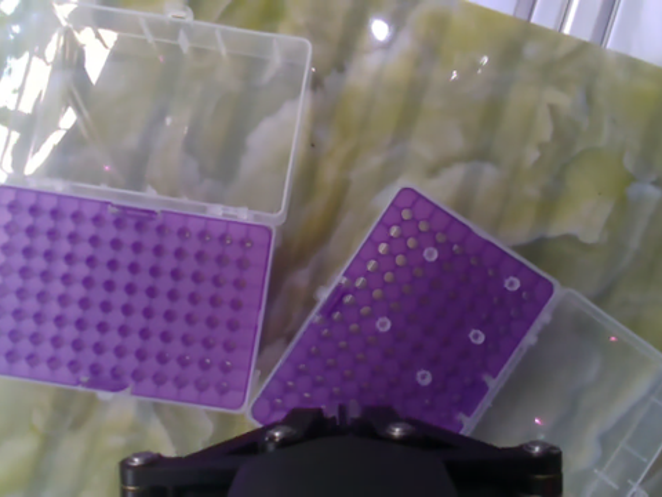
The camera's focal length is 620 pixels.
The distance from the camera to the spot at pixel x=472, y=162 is 12.1in.
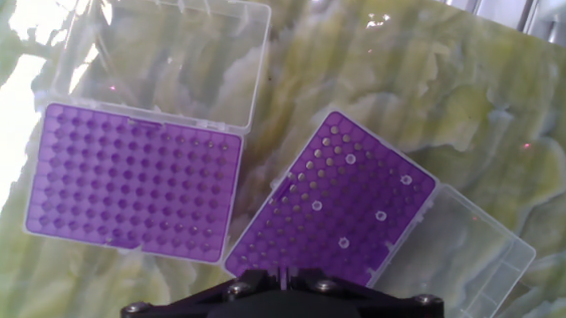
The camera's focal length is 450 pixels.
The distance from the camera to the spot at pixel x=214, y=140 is 10.9in.
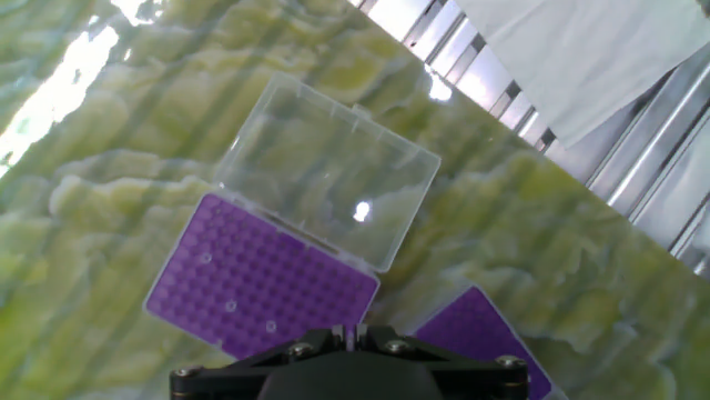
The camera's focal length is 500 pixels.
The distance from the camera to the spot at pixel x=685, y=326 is 14.0in.
